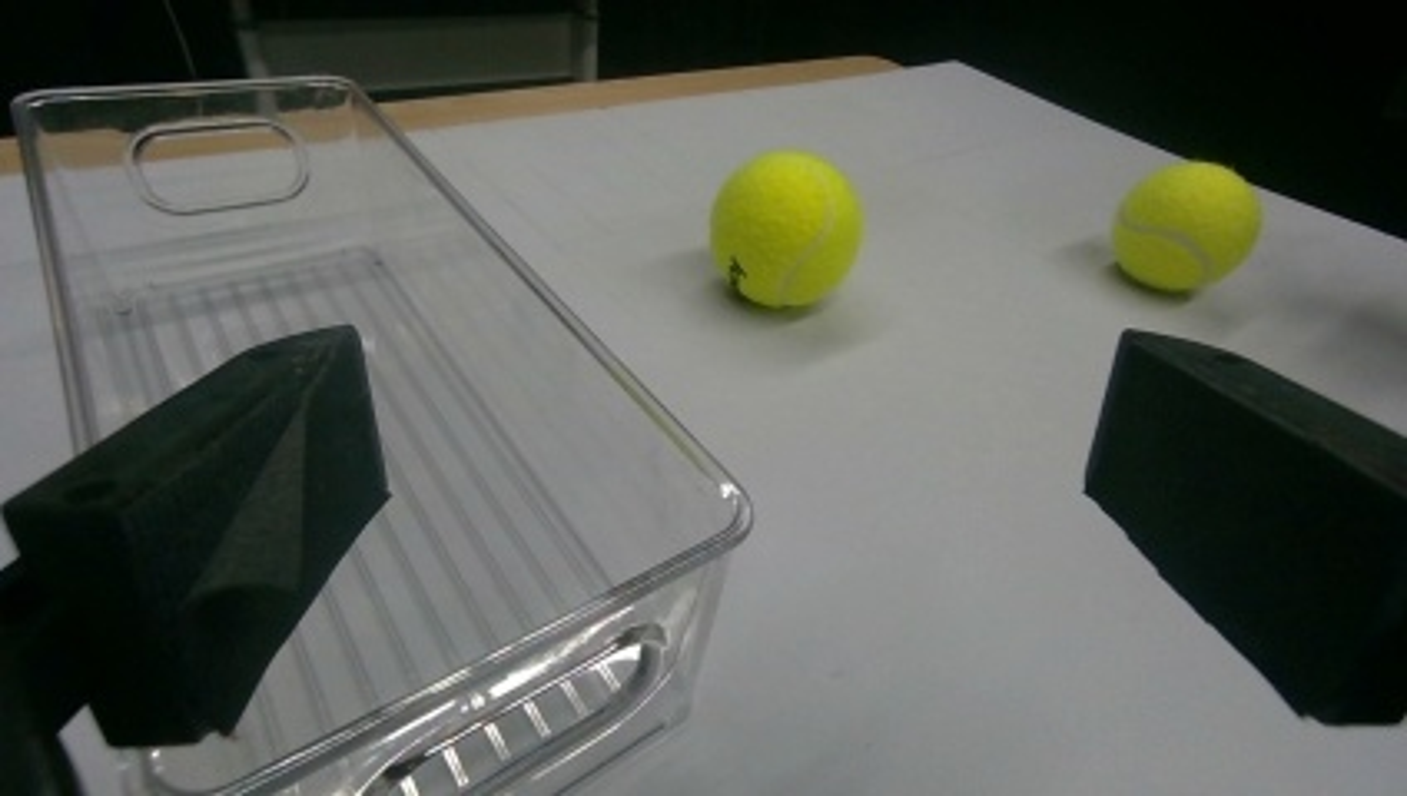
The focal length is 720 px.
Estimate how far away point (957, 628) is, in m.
0.211
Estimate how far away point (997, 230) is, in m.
0.430
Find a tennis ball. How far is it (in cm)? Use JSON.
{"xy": [788, 217], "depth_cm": 28.8}
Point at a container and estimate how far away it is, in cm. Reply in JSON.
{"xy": [250, 220], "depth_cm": 28.6}
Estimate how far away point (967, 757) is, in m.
0.181
